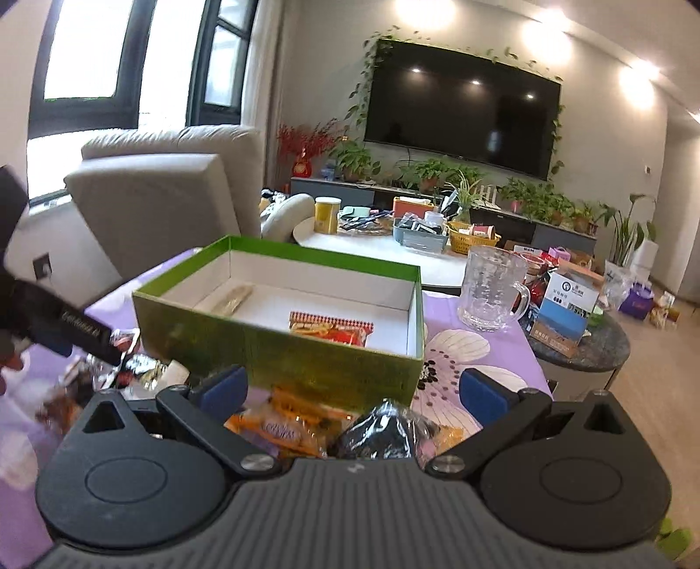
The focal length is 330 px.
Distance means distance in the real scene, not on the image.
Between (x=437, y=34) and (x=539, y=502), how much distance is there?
2898mm

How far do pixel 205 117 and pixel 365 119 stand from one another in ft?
4.071

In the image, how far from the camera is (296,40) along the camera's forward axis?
6.923 feet

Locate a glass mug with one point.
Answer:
(491, 287)

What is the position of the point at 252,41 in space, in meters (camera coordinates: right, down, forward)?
(-0.760, -1.861, 1.816)

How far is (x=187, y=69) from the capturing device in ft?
4.799

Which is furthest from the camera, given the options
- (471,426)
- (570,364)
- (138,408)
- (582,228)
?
(582,228)

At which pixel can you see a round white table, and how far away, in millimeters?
[376, 244], 1039 millimeters

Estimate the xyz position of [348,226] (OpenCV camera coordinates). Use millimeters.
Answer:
(-19, -224, 1112)

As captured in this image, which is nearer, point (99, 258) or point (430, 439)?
point (430, 439)

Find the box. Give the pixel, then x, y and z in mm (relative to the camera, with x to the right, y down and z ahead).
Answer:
(280, 337), at (-57, 35, 244)

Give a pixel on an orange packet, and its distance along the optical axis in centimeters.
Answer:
(288,427), 19.7 centimeters

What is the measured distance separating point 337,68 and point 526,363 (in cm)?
265.6

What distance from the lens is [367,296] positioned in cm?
44.0

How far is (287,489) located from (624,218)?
3.362m

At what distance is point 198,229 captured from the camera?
701mm

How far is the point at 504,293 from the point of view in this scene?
15.28 inches

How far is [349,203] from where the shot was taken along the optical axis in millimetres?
2462

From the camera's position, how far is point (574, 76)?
6.073ft

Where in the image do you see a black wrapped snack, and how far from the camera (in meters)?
(387, 430), 0.203 meters

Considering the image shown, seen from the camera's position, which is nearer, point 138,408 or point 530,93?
point 138,408

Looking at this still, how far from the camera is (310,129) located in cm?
244.4
